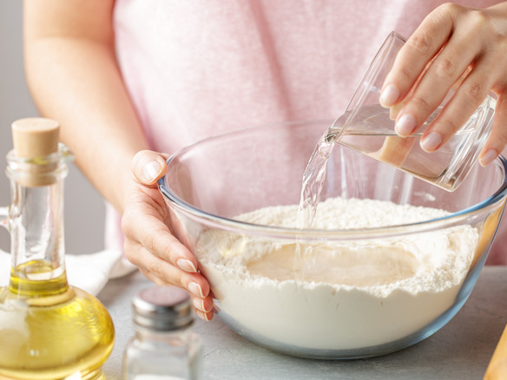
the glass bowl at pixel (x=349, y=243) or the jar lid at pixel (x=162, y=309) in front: jar lid
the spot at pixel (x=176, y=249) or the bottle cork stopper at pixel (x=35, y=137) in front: bottle cork stopper at pixel (x=35, y=137)
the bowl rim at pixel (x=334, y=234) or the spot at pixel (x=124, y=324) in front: bowl rim at pixel (x=334, y=234)
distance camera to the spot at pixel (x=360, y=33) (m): 1.142
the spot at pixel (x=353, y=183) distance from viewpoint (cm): 107.1
